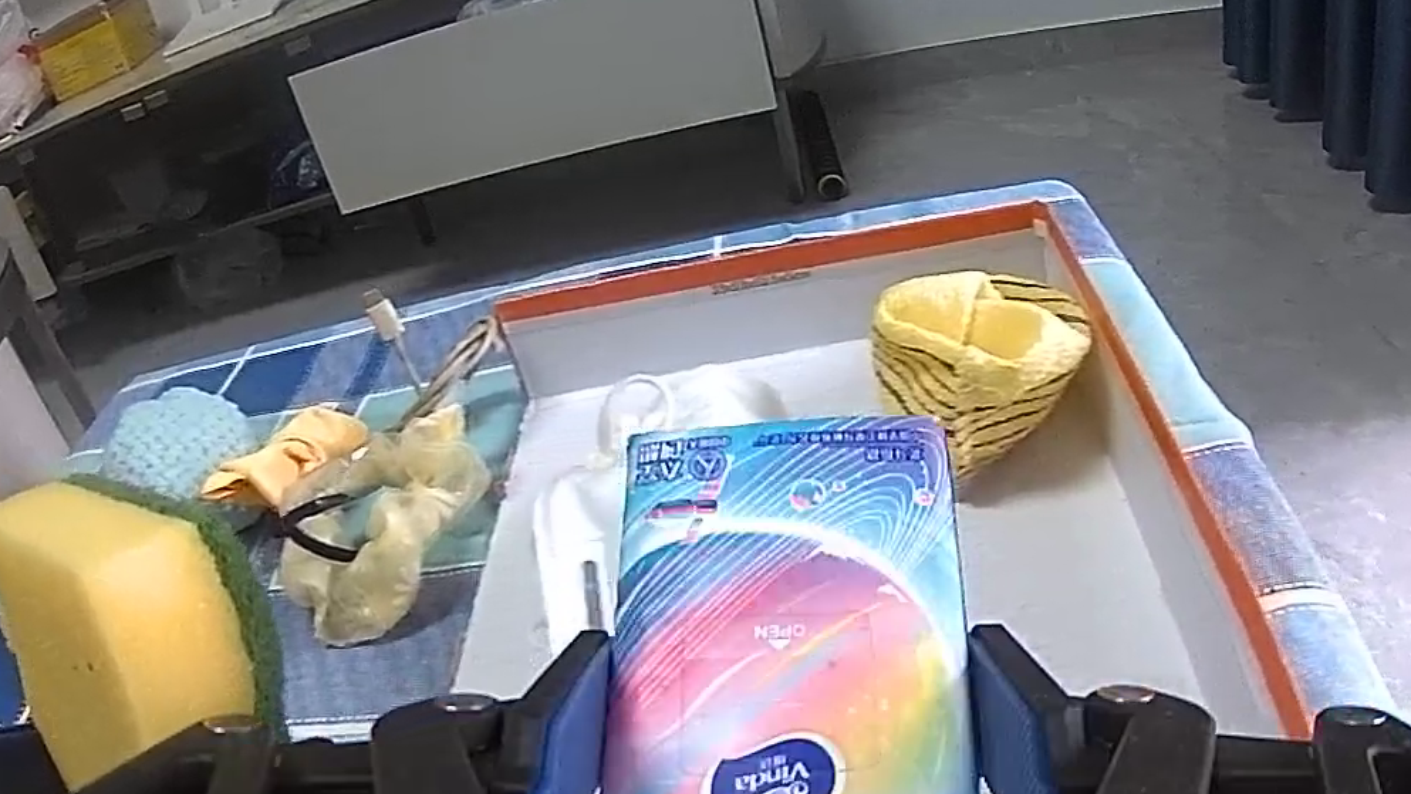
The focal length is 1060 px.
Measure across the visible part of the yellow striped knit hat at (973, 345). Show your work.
Real size ≈ 5.9 cm
Edges: (905, 280), (1049, 418)
Size in the image = √((1049 - 905)² + (418 - 280)²) = 199 px
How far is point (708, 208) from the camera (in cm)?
139.5
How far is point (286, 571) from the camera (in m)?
0.323
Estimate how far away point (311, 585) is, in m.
0.317
